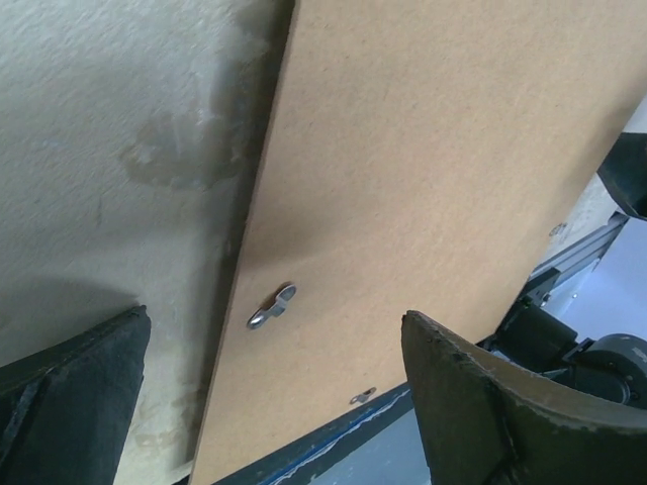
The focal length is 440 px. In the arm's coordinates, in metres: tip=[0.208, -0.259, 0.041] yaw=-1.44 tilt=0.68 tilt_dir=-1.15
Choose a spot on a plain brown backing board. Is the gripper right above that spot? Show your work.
Plain brown backing board: pixel (457, 101)
Going straight down, the gripper lands at: (251, 293)
Gap right in the image ≈ 0.092 m
Gap up in the image ≈ 0.053 m
Image right, in the arm's axes = (cos(yaw), sin(yaw)) = (cos(-1.44), sin(-1.44)) = (0.130, -0.991)
Image up, in the arm's axes = (-sin(yaw), cos(yaw)) = (0.991, 0.130)
Move = gap right × image right + gap up × image up = 0.092 × (0.130, -0.991) + 0.053 × (0.991, 0.130) = (0.064, -0.084) m
Target = tip + move = (0.208, -0.259) + (0.064, -0.084) = (0.272, -0.343) m
Length of the move = √(0.064² + (-0.084)²) = 0.106 m
Lined up (within 0.02 m)? 0.106 ≥ 0.02, so no
